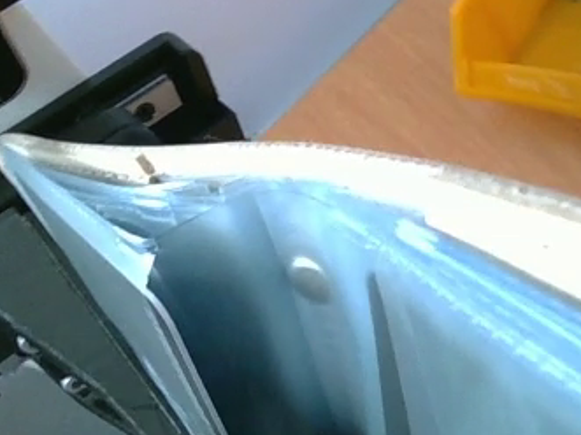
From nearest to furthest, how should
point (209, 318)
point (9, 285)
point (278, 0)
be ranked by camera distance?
point (209, 318), point (9, 285), point (278, 0)

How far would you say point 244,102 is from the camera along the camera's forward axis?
0.770 metres

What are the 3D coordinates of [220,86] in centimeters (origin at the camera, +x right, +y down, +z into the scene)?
(-7.6, -14.0, 74.5)

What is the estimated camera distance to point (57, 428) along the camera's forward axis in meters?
0.690

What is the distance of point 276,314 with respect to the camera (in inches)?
3.67

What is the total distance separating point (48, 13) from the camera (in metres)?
0.627

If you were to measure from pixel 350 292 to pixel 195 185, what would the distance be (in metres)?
0.026

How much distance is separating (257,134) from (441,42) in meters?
0.235

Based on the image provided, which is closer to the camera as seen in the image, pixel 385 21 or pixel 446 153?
pixel 446 153

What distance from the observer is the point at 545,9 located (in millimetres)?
560

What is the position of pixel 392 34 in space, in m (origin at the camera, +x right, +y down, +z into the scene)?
(0.097, -0.175, 0.668)

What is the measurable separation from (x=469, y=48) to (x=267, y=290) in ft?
1.571

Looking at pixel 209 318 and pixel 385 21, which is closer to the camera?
pixel 209 318

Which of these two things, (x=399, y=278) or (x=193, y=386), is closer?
(x=399, y=278)

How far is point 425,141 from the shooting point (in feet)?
1.894

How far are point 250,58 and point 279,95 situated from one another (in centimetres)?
6.0

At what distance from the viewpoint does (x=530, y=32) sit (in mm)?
558

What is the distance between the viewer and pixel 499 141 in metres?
0.533

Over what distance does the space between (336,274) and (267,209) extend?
12mm

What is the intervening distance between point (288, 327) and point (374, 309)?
0.059ft

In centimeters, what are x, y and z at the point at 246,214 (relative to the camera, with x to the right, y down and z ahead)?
(-0.6, 0.0, 8.9)

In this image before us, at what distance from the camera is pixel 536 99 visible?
1.642ft

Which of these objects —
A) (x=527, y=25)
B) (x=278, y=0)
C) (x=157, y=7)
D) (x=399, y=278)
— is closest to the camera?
(x=399, y=278)
